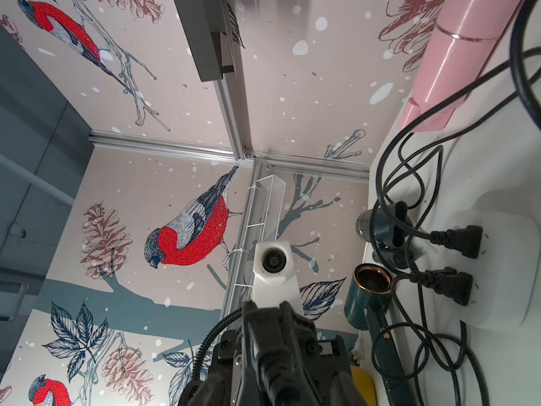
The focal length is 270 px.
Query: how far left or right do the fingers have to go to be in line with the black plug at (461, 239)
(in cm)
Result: Right: 16.5 cm.
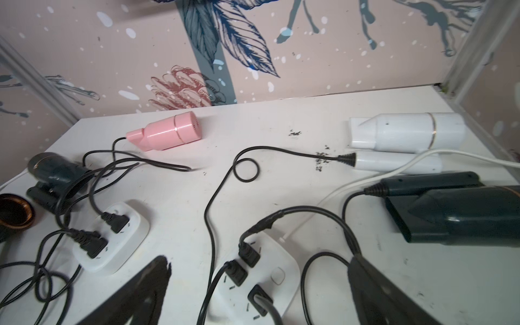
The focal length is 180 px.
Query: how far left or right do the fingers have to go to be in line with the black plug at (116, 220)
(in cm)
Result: Left: 23.7 cm.
